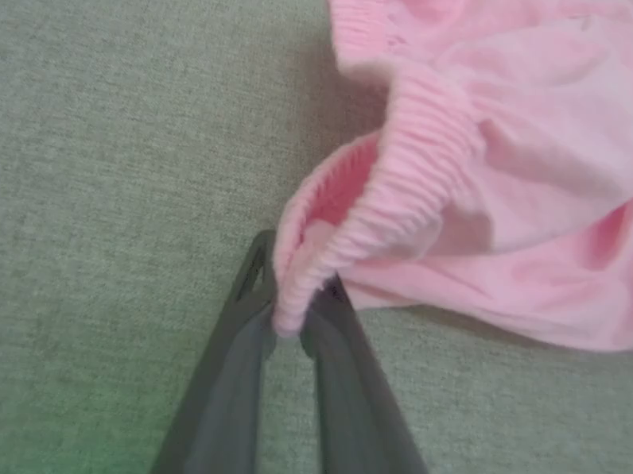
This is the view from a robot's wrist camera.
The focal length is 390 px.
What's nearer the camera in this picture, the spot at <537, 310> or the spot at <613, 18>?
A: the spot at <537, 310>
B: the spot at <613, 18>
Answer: A
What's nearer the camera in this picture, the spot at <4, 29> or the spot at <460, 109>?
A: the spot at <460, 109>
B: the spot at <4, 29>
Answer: A
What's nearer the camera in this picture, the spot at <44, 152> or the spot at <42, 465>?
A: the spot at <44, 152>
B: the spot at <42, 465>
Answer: B
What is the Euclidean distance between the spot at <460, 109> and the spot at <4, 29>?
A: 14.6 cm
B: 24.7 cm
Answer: A
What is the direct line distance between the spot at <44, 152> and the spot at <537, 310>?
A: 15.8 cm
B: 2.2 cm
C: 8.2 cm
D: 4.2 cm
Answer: A
